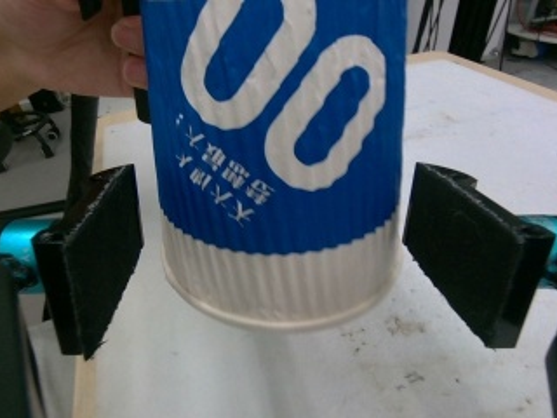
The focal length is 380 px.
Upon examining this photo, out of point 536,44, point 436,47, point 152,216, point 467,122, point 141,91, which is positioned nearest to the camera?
point 141,91

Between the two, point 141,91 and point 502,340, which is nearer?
point 502,340

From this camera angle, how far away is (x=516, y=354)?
21.2cm

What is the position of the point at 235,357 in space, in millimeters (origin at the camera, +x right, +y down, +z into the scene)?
(-24, 84, 212)

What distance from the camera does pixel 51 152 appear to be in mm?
1936

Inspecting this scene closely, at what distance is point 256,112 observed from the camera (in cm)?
7.9

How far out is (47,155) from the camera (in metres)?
1.916

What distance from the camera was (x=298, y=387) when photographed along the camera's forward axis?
19.8 centimetres

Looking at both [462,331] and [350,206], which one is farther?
[462,331]

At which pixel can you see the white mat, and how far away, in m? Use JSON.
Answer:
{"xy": [484, 131], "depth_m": 0.410}

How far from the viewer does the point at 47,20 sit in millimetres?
179

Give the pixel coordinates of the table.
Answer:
(484, 67)

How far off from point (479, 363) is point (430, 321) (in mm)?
31

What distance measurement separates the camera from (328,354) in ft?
0.699

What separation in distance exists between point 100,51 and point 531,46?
3.102 metres

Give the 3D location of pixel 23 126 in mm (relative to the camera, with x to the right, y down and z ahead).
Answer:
(-1453, -473, 2019)

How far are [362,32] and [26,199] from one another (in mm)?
1899

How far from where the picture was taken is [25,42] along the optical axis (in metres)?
0.195

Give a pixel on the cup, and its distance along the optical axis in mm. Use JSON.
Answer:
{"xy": [279, 148], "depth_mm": 86}

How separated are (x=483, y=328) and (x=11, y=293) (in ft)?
0.300
